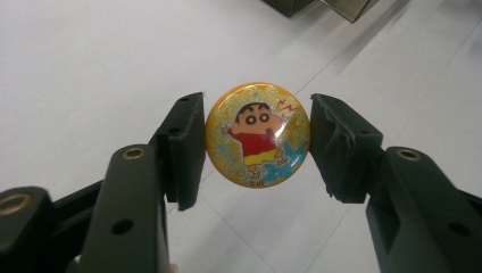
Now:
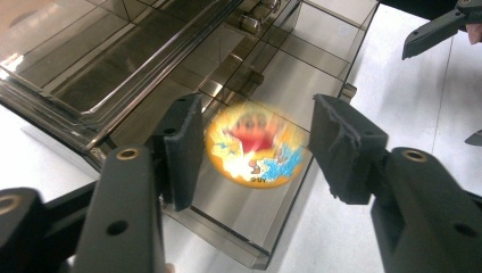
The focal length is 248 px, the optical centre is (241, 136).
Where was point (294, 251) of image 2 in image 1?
[367, 50]
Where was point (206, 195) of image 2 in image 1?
[316, 15]
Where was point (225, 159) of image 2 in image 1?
moved
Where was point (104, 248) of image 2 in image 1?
on the gripper
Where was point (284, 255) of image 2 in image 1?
[361, 50]
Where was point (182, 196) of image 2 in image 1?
on the gripper
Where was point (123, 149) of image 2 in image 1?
on the gripper
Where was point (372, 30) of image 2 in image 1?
out of view
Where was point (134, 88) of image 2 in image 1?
out of view
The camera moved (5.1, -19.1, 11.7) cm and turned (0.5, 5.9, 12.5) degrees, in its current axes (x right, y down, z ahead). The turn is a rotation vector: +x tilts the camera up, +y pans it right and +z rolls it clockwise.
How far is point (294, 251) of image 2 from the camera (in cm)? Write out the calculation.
Match in image 1: (367, 50)
Lens distortion: small
Without the rotation = (367, 50) rotated by (-0.5, -5.9, -12.5) degrees = (316, 34)
Disparity in y = 34 - 251 = -217 px
Pixels from centre = 34 - 136 = -102 px
Depth = (focal length * move down - pixels from centre * move ahead) / disparity = (248 * (-19.1) - (-102) * 11.7) / (-217) = (-4736.8 - (-1193.4)) / (-217) = -3543.4 / (-217) = 16.3 cm
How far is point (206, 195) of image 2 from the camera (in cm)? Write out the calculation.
Match in image 1: (316, 15)
Lens distortion: small
Without the rotation = (316, 15) rotated by (-0.5, -5.9, -12.5) degrees = (262, 10)
Disparity in y = 10 - 195 = -185 px
Pixels from centre = 10 - 136 = -126 px
Depth = (focal length * move down - pixels from centre * move ahead) / disparity = (248 * (-19.1) - (-126) * 11.7) / (-185) = (-4736.8 - (-1474.2)) / (-185) = -3262.6 / (-185) = 17.6 cm
